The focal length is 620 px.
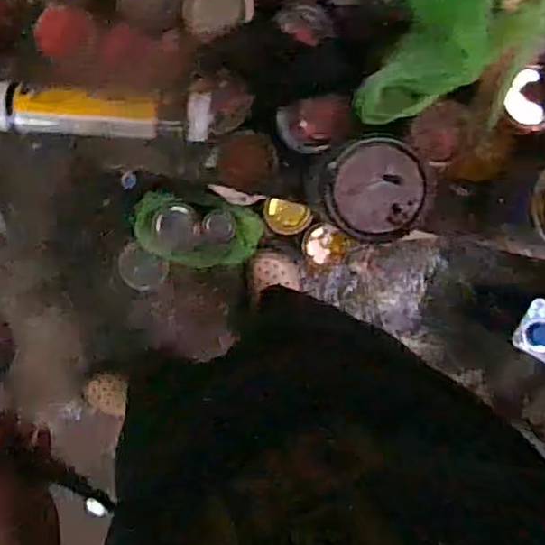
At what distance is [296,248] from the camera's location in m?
1.440

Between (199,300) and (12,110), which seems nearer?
(12,110)

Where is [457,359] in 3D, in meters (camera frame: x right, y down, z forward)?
(0.435, 0.206, 1.582)

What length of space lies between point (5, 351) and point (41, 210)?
1.165ft

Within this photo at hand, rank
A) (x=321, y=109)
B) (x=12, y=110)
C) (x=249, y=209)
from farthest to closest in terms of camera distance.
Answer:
(x=249, y=209) → (x=321, y=109) → (x=12, y=110)

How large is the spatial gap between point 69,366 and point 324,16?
1.108 meters

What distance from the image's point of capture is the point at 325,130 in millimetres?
651

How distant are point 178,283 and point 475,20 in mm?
977

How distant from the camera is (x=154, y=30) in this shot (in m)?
0.646

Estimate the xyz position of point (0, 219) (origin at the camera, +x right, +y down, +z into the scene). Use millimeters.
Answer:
(-651, -126, 1407)

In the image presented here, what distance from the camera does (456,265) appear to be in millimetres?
1508

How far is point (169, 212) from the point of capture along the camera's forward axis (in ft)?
4.349

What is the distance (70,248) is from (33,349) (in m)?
0.262

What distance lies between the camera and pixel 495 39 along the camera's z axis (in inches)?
24.97

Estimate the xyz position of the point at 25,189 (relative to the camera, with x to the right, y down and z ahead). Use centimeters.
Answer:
(-58.7, -19.6, 140.1)

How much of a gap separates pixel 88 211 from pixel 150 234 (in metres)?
0.194

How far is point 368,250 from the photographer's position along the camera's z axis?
147.4cm

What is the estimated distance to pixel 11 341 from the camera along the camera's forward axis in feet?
4.771

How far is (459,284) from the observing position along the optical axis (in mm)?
1519

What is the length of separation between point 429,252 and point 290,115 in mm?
915

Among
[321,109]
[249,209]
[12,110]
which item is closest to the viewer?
[12,110]

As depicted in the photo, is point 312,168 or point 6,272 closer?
point 312,168
